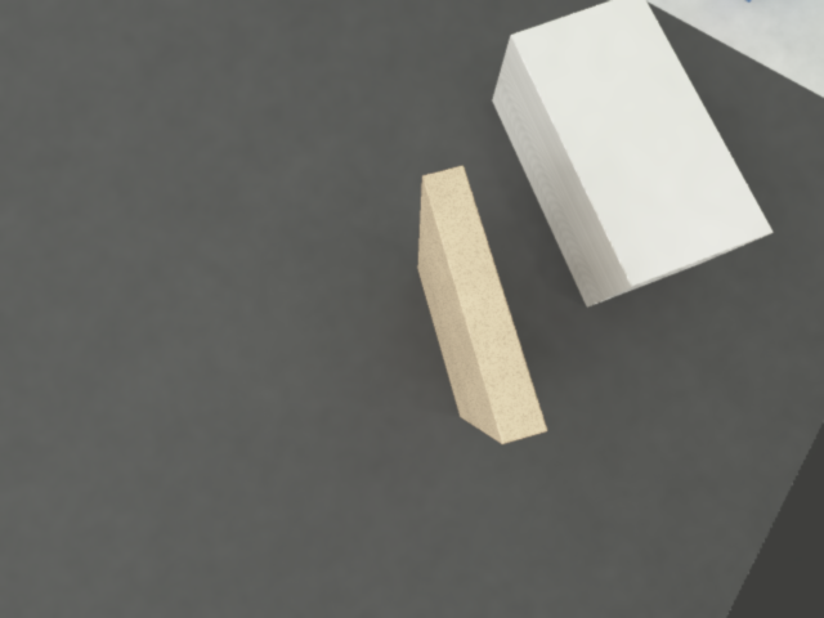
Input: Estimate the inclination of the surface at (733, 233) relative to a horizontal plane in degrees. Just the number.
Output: 0
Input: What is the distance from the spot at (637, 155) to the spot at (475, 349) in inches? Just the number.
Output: 10
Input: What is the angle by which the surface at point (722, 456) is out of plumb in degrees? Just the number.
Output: 90
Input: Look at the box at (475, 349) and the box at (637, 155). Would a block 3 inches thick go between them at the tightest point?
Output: Yes
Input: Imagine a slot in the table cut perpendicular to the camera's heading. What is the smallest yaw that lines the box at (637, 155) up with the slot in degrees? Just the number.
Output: 69
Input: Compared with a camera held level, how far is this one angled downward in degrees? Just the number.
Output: 80
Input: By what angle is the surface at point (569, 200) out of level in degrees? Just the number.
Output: 90
